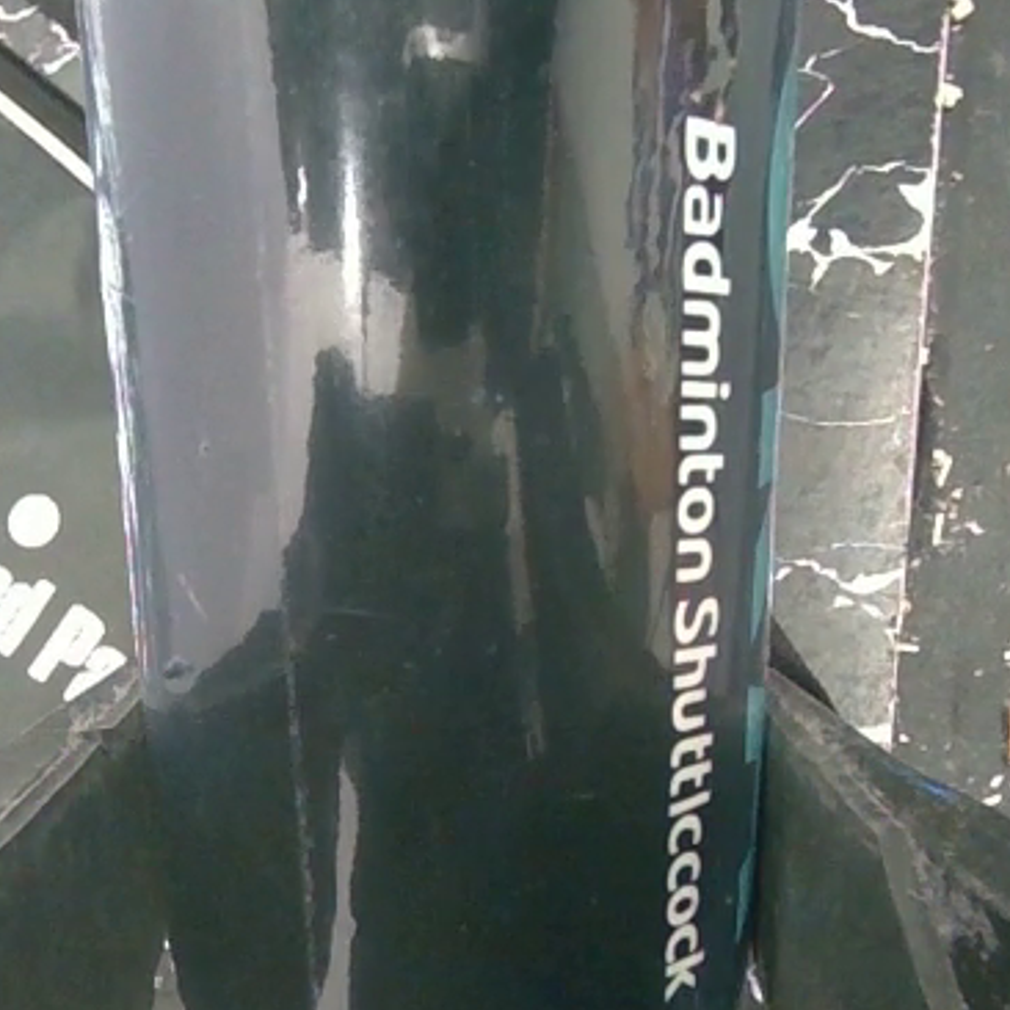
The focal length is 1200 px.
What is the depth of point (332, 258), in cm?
8.9
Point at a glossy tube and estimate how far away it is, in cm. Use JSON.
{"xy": [445, 67], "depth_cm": 8.5}
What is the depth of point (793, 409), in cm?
27.0
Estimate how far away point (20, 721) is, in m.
0.27
